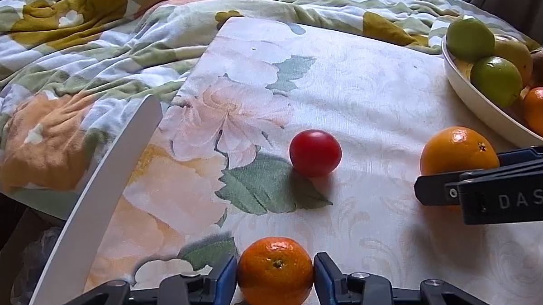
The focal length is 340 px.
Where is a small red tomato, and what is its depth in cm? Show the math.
Pixel: (314, 152)
Endpoints: (289, 153), (341, 153)
Size in pixels = 341 − 289 = 52 px
Real size ≈ 3.2 cm
Distance = focal length × real size / size in pixels = 340 × 3.2 / 52 = 20.9 cm
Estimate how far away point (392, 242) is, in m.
0.19
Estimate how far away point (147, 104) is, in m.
0.19
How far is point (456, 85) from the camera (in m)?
0.27
